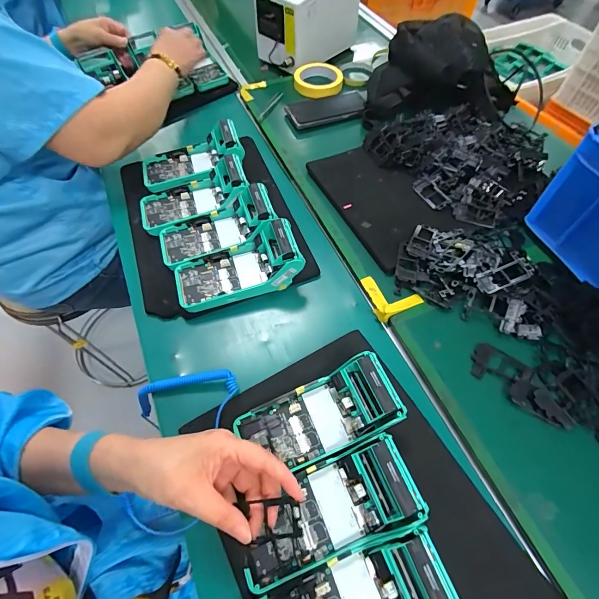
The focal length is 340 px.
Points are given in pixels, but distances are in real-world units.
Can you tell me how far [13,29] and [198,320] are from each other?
427 millimetres

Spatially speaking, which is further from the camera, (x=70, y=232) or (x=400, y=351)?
(x=70, y=232)

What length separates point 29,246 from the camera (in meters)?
0.620

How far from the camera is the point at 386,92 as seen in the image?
0.648 meters

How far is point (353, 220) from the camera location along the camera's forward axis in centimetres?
52.9

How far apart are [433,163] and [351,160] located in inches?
5.35

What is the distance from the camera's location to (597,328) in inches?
16.58

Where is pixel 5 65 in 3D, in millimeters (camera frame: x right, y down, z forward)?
(-359, -286, 417)

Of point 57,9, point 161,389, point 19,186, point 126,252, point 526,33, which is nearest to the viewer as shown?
point 161,389

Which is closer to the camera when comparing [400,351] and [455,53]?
[400,351]

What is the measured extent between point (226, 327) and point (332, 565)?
0.940ft

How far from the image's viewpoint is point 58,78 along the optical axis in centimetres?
45.9

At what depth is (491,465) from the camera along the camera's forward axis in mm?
356

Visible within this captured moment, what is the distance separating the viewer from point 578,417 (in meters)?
0.376

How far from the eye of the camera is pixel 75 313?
81.8cm

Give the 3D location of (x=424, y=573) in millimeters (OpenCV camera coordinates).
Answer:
(98, 215, 267)

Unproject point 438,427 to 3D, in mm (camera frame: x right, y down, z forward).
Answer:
(155, 142, 378)

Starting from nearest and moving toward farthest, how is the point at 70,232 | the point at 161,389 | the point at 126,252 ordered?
the point at 161,389 → the point at 70,232 → the point at 126,252

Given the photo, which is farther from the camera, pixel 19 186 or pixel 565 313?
pixel 19 186

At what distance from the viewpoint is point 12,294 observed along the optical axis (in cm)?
67.3

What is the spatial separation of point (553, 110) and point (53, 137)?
1.718 metres

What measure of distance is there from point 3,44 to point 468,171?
0.652m

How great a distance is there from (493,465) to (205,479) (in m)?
0.292
